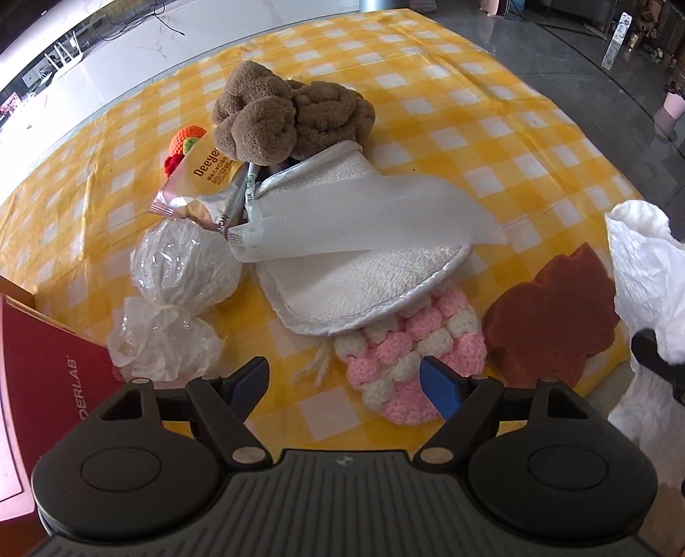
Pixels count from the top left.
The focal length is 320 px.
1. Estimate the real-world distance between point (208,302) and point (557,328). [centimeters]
21.6 cm.
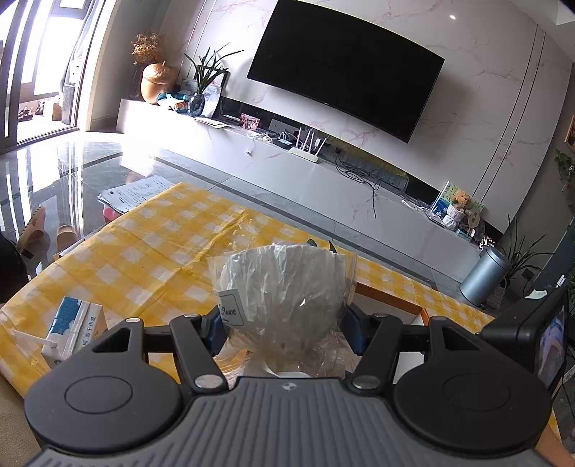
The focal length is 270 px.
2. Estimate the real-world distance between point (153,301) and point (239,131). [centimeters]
164.0 cm.
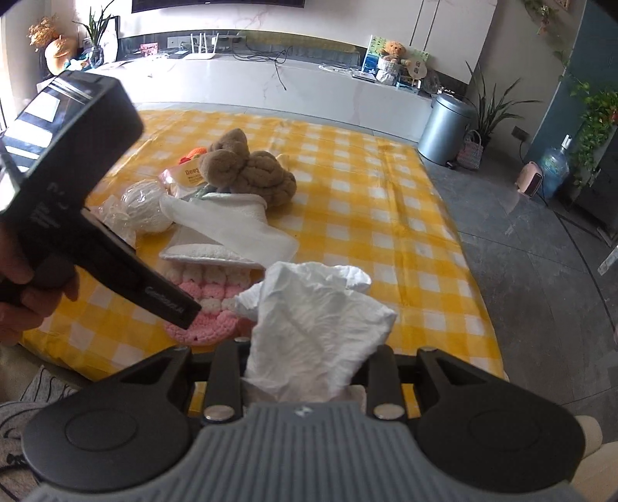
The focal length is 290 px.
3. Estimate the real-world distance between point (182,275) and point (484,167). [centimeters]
209.3 cm.
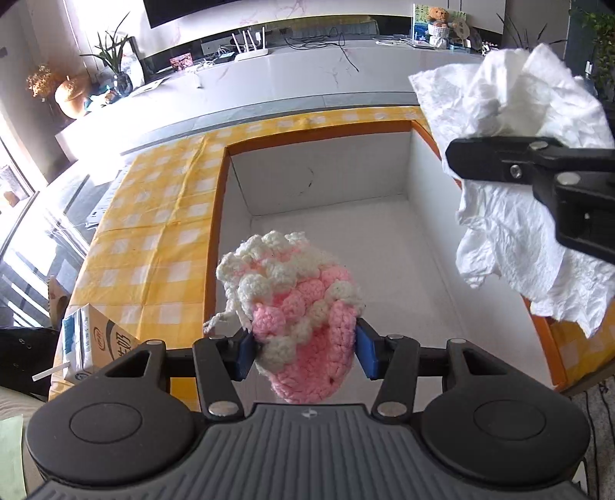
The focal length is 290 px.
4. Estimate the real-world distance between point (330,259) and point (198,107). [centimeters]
180.1 cm.
